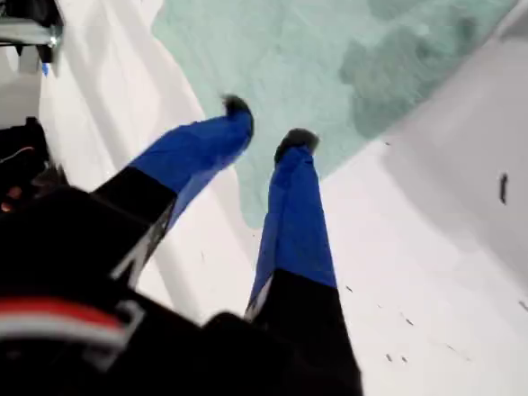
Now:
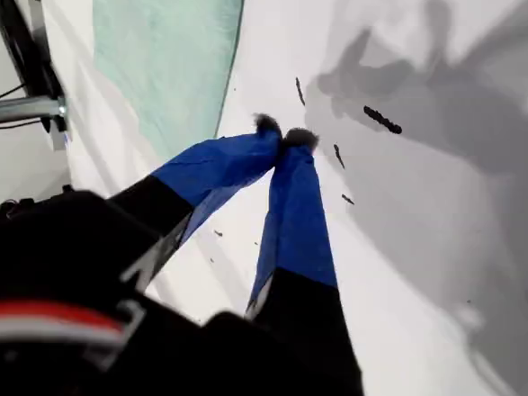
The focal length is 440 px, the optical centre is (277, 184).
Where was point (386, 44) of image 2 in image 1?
out of view
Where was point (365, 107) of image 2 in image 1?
out of view
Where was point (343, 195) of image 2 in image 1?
[524, 301]
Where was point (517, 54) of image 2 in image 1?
out of view
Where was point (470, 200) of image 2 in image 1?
out of view
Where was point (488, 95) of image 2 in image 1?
out of view
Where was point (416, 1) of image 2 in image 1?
out of view
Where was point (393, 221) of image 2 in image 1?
out of view
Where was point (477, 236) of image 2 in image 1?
out of view
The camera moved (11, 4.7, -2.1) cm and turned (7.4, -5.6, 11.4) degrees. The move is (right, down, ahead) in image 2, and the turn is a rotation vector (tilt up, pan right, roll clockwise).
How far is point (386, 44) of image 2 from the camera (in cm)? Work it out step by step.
Match in image 1: out of view, so can't triangulate
Estimated depth ≈ 15.6 cm
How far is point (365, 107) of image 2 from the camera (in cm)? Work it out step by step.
Match in image 1: out of view, so can't triangulate
Estimated depth ≈ 17.3 cm
